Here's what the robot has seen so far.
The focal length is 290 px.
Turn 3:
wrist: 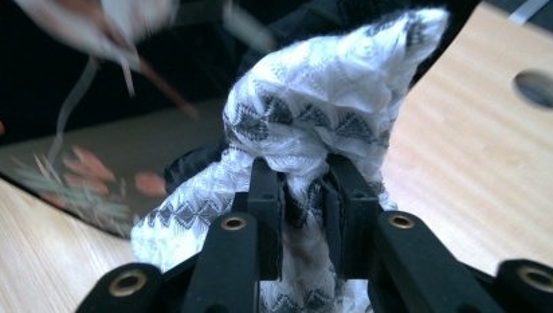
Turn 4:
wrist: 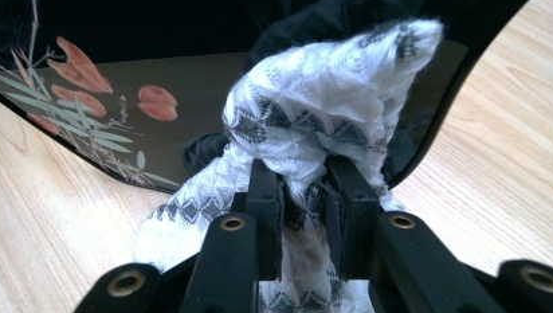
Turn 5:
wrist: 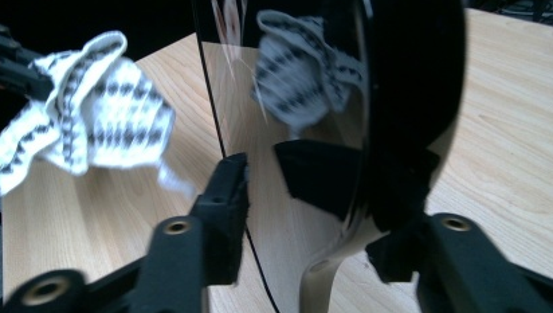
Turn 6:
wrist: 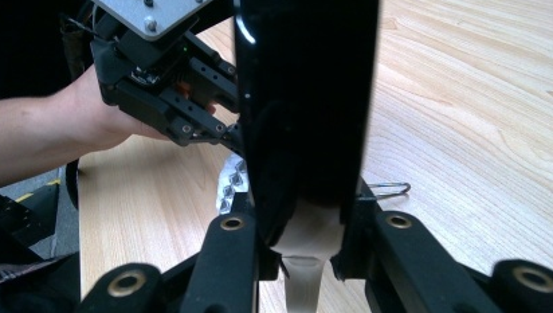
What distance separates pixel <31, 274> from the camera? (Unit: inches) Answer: 11.6 inches from the camera.
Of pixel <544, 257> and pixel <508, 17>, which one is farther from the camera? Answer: Pixel <508, 17>, it's more distant.
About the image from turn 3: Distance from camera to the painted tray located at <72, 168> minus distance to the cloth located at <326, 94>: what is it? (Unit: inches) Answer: By about 2.4 inches.
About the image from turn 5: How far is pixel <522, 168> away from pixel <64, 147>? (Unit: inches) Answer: It comes to 13.9 inches.
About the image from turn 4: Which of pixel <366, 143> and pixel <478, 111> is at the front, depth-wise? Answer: Pixel <366, 143>, it seems.
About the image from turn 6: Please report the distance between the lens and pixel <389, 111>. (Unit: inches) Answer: That's 10.9 inches.
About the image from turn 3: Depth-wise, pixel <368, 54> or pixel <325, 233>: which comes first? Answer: Pixel <368, 54>, by the look of it.
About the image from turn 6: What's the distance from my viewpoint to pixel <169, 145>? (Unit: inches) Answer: Depth: 12.9 inches.
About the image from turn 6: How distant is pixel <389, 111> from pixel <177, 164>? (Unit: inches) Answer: The distance is about 8.6 inches.
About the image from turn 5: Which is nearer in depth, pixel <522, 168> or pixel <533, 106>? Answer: Closer: pixel <522, 168>
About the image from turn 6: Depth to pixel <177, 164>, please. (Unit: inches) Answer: It's about 12.0 inches away.
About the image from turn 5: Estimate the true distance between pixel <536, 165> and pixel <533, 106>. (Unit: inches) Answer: The distance is about 2.9 inches.
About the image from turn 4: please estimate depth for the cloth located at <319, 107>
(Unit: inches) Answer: 3.0 inches or so.
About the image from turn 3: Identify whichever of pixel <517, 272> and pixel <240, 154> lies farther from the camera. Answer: It would be pixel <240, 154>.
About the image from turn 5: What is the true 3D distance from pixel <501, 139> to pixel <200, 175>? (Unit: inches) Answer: 10.7 inches or so.
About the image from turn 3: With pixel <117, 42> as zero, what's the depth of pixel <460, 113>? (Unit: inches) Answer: Around 7.2 inches deeper.
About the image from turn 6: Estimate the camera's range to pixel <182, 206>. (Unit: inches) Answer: 10.5 inches from the camera.
